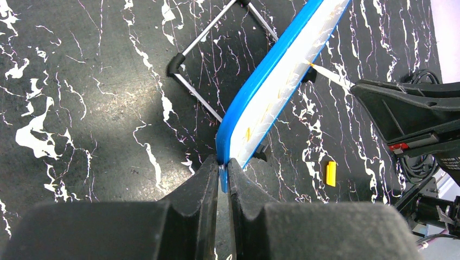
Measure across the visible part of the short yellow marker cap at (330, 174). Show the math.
Real span ≈ 4.0 cm
Endpoints: (330, 185), (331, 161)
Apparent span = sqrt((331 - 330)^2 + (185 - 161)^2) = 24 px
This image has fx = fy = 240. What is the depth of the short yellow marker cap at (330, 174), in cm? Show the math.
Depth = focal length * real span / apparent span = 240 * 4.0 / 24 = 40.0 cm
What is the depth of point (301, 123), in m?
0.37
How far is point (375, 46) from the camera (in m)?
0.46
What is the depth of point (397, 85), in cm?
27.3
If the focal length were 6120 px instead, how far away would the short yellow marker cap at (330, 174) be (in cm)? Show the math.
Depth = focal length * real span / apparent span = 6120 * 4.0 / 24 = 1020.0 cm
